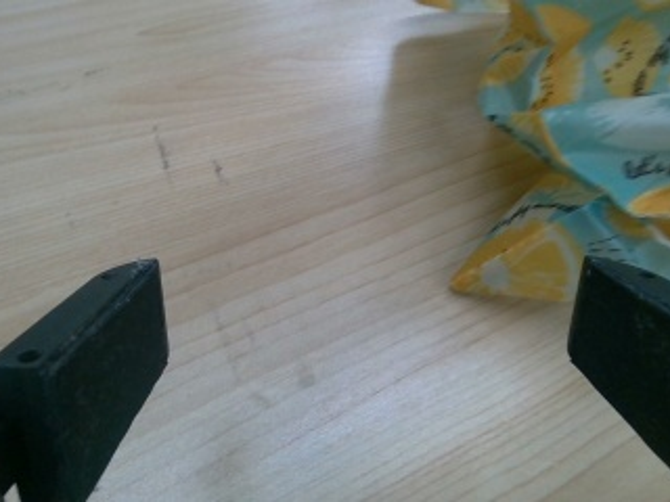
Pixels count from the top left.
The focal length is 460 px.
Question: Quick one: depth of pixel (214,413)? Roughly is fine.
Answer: Depth: 144 mm.

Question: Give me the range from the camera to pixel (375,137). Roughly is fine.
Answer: 217 mm from the camera.

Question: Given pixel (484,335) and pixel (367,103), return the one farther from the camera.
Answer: pixel (367,103)

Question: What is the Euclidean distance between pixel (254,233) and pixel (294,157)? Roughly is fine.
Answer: Approximately 45 mm.

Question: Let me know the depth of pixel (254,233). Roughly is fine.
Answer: Somewhere near 183 mm.

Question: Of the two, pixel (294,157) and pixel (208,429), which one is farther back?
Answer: Pixel (294,157), by depth.

